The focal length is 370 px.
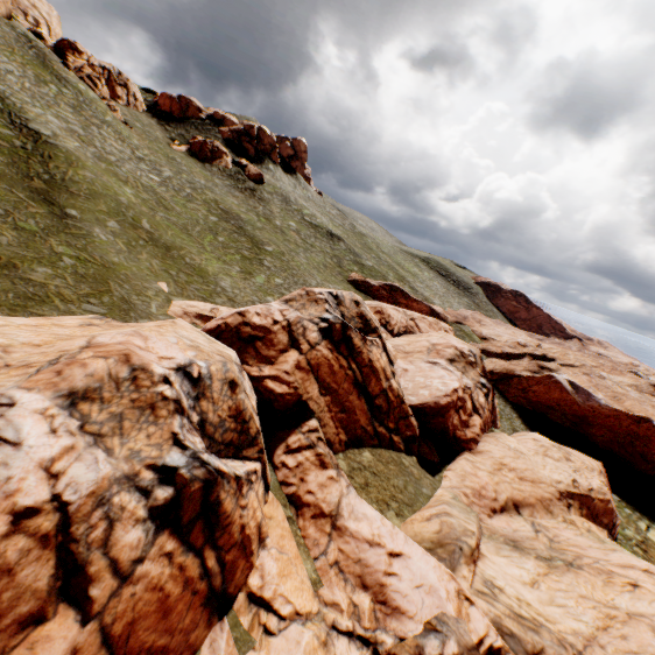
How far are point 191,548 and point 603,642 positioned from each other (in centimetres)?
1963

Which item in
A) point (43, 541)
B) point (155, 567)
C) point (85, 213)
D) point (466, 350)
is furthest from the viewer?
point (466, 350)

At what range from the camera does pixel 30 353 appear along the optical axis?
46.0 ft

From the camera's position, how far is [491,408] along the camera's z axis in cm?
3548

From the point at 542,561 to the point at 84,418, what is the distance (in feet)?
81.7

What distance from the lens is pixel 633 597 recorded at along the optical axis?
19256 millimetres

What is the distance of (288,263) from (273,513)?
1229 inches

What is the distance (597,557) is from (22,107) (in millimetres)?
55182

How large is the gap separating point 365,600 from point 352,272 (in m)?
45.5

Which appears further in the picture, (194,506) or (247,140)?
(247,140)

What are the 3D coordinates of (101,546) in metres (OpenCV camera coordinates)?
(-5.70, 5.53, 9.40)

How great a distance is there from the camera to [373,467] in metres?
23.8

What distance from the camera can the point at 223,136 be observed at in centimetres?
6439

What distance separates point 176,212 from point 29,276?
20090mm

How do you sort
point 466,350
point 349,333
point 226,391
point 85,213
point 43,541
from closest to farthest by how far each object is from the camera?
point 43,541
point 226,391
point 349,333
point 85,213
point 466,350

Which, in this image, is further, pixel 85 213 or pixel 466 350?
pixel 466 350

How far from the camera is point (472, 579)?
18.5m

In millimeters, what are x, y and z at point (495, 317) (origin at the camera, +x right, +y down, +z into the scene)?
(35769, -2059, 79227)

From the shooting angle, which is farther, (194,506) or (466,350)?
(466,350)

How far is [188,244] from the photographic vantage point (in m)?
34.6

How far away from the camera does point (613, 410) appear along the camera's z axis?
142 feet

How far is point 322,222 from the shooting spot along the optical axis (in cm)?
6507

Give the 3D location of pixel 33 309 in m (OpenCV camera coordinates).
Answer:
(-15.46, -0.94, 19.57)
